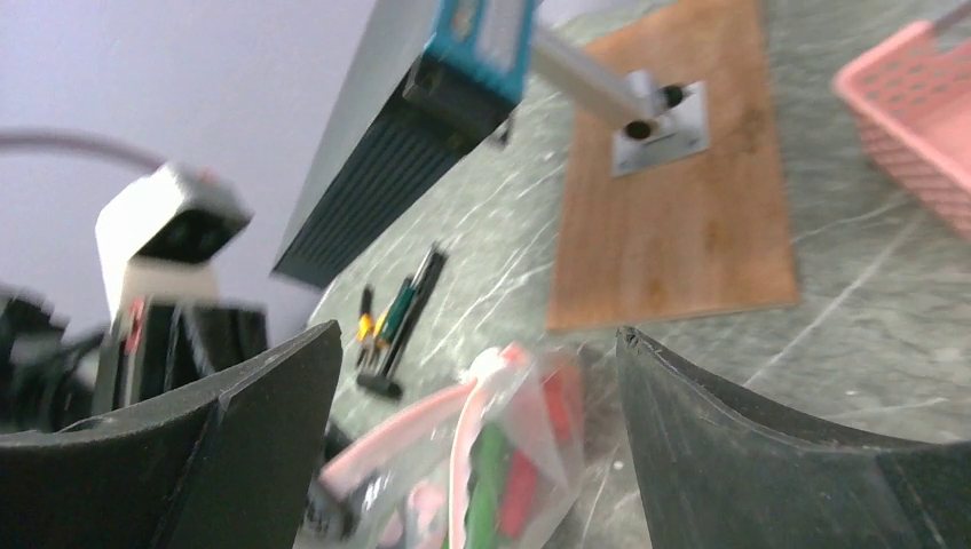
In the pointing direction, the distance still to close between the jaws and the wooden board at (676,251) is 22.3 centimetres.
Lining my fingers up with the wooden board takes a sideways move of 16.9 centimetres right.
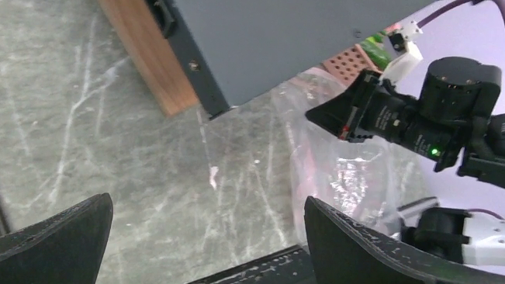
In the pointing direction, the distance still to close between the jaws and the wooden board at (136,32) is 31.0 centimetres.
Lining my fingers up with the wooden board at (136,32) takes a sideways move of 10.4 centimetres left.
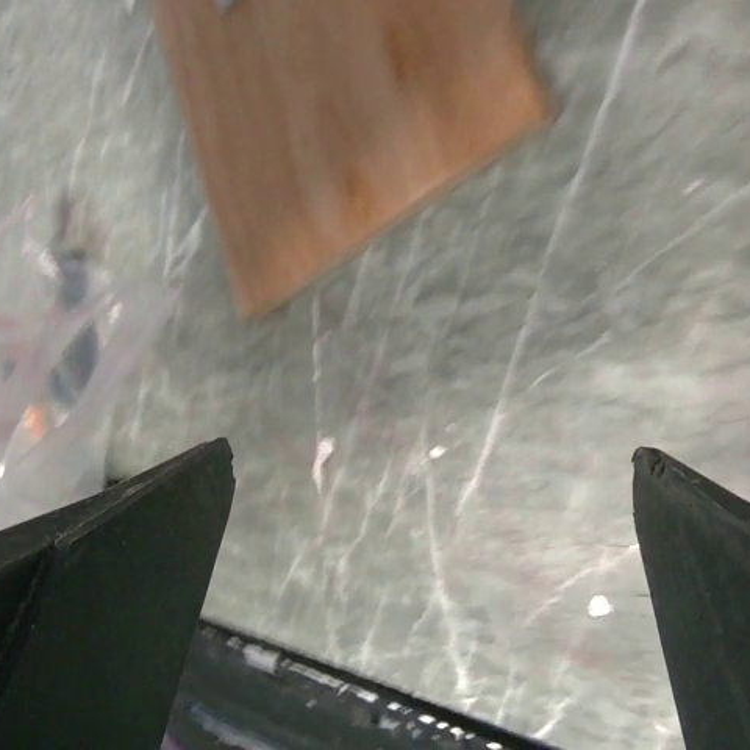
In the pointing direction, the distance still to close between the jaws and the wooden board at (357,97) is 24.9 centimetres.
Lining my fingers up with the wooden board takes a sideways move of 4.5 centimetres left.
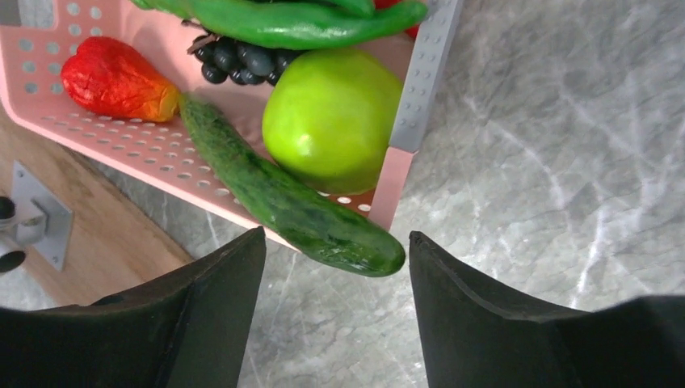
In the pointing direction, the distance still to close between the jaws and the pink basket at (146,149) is 9.3 centimetres.
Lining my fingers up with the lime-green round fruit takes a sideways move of 0.2 centimetres left.
